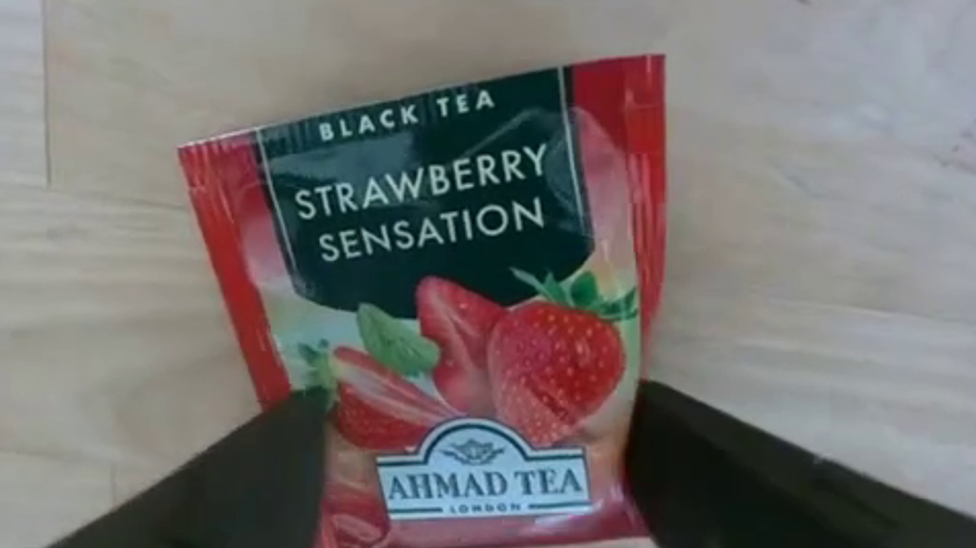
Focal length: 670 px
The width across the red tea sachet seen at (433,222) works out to 2.0 in.
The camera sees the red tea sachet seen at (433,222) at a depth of 3.0 in.
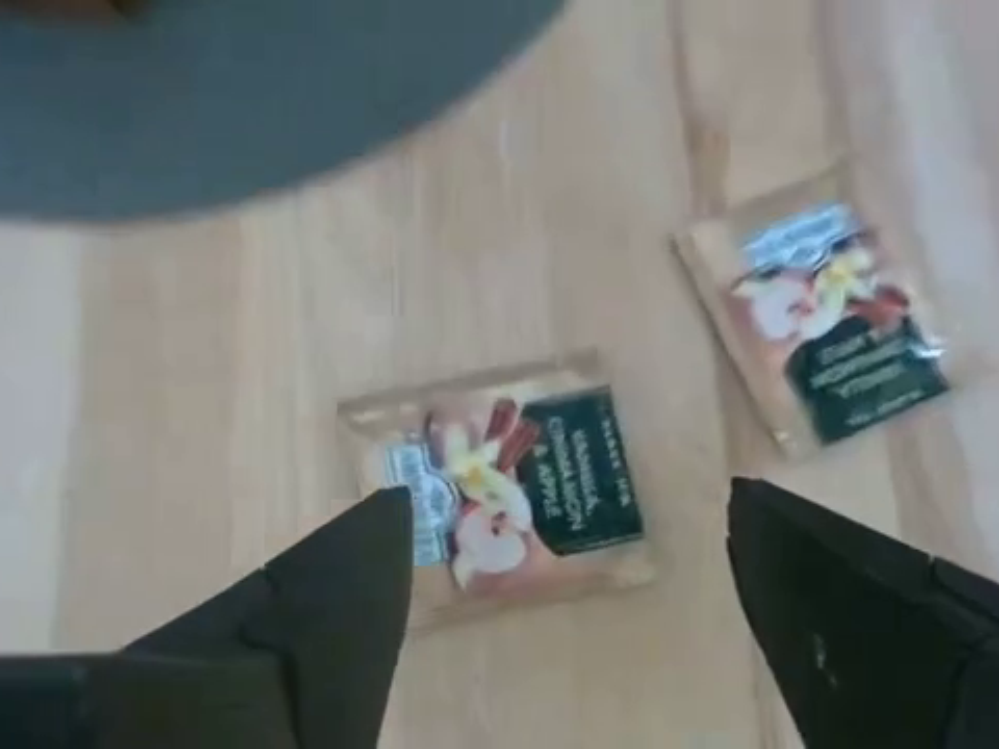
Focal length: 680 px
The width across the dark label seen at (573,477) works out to 1.2 in.
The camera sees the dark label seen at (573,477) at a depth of 7.6 in.
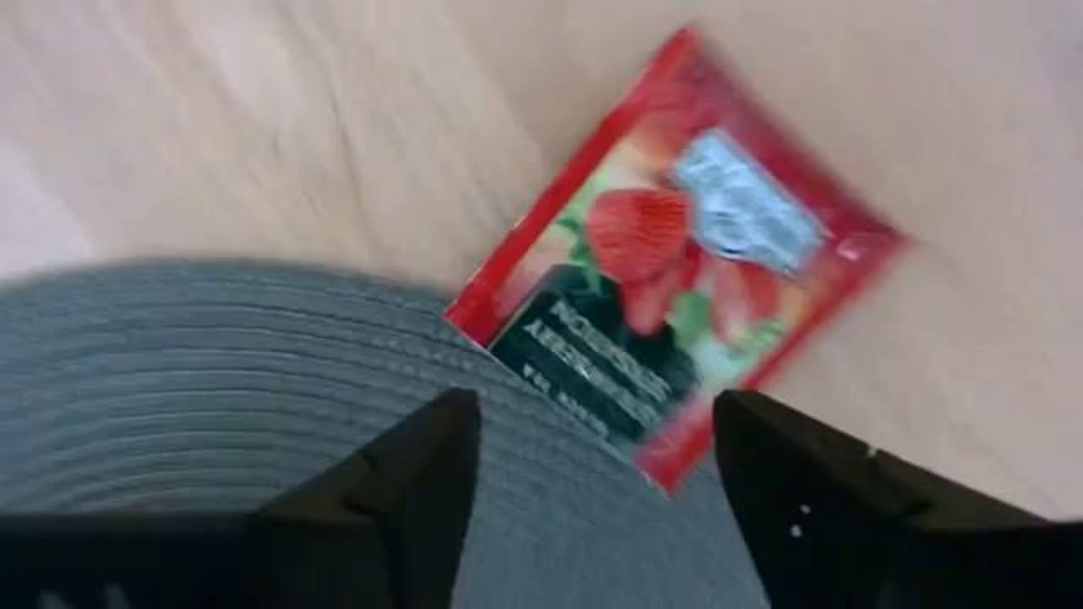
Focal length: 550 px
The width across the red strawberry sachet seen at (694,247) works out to 2.8 in.
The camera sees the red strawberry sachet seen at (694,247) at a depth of 4.3 in.
